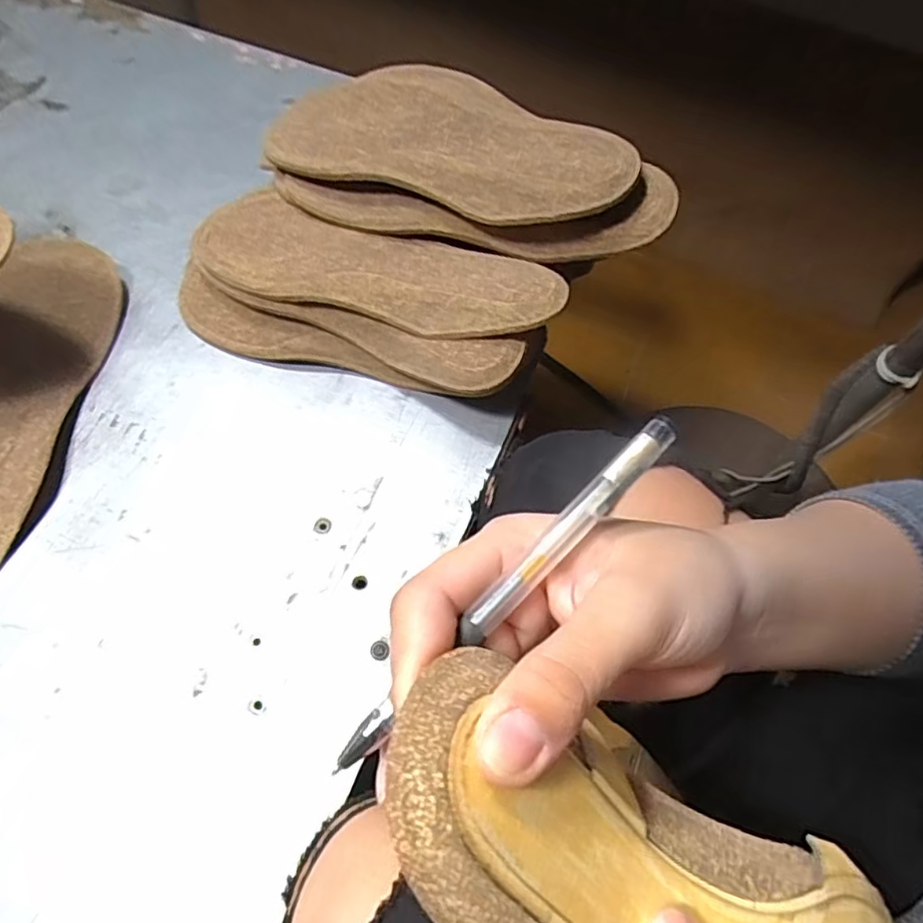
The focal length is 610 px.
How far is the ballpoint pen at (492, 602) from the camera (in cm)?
17.0
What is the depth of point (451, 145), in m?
0.37
